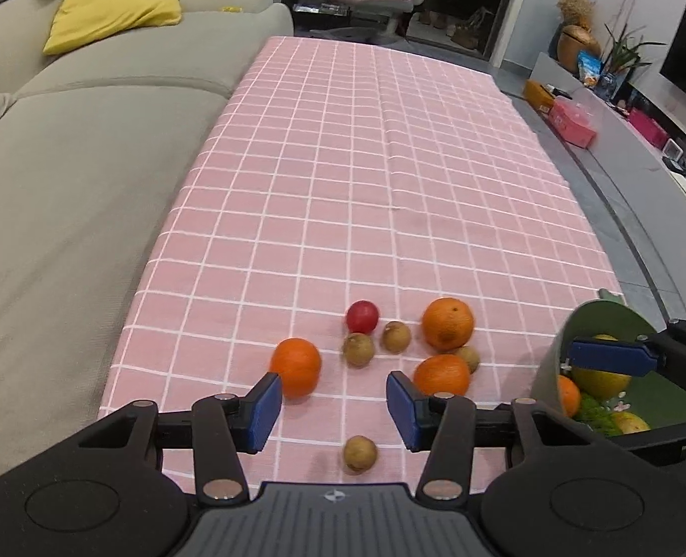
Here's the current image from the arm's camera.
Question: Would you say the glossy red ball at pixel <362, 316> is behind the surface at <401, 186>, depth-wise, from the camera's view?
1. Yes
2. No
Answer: 2. No

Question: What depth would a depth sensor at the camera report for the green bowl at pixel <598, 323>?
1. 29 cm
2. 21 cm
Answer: 1. 29 cm

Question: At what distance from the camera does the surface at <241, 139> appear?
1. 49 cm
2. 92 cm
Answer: 1. 49 cm

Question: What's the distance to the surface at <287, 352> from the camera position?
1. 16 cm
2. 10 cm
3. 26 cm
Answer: 3. 26 cm

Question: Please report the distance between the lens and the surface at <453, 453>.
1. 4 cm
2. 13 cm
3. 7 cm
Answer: 3. 7 cm

